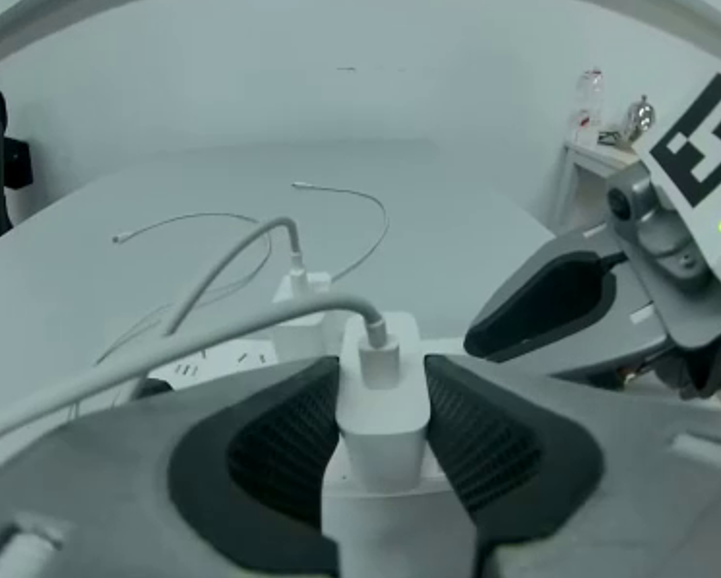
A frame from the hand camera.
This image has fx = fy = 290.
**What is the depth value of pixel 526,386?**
8.3 centimeters.

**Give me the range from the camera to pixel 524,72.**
76.6 centimeters.

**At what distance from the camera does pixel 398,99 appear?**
86.8 centimeters.

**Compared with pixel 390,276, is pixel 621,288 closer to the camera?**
Yes.

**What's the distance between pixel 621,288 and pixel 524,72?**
111.3 centimeters.

